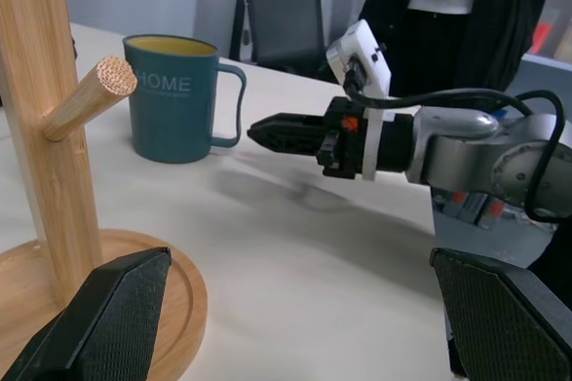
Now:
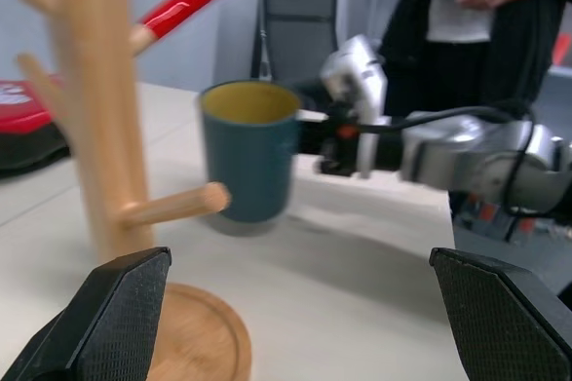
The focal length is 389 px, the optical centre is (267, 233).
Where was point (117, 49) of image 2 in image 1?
out of view
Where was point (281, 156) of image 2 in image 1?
moved
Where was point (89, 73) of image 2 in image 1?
out of view
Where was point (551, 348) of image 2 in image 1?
on the gripper
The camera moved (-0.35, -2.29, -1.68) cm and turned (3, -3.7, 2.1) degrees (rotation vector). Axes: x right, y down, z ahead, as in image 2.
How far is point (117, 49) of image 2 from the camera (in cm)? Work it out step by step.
Same point in image 1: out of view, so can't triangulate
Depth ≈ 13.0 cm
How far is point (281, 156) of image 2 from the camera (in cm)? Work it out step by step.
Same point in image 1: it moved, so can't triangulate
Depth ≈ 31.1 cm
